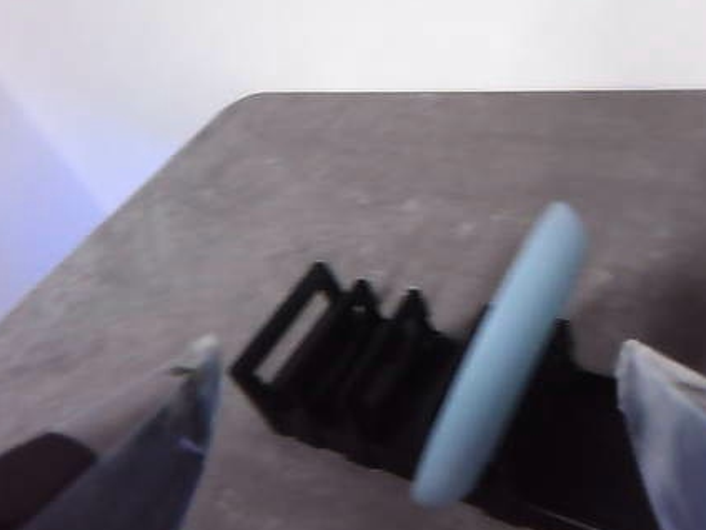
the spot at pixel (665, 100) depth (from camera) (millimetres):
721
estimated depth of the spot at pixel (473, 285) (millimetres):
646
the spot at pixel (686, 94) z distance from camera (millimetres):
716
